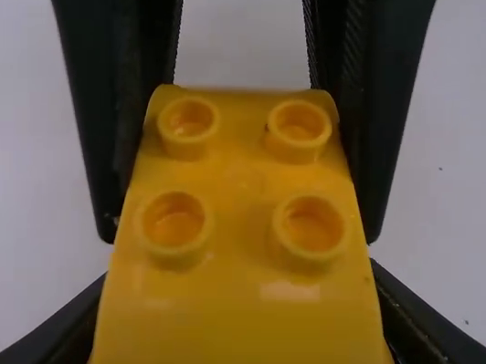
How far must the end effector travel sideways and vertically to aim directly at the yellow taxi block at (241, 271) (inches)? Reply in plain English. Lining up the fingers on the yellow taxi block means moving them 0.0 inches to the left and 1.5 inches up.
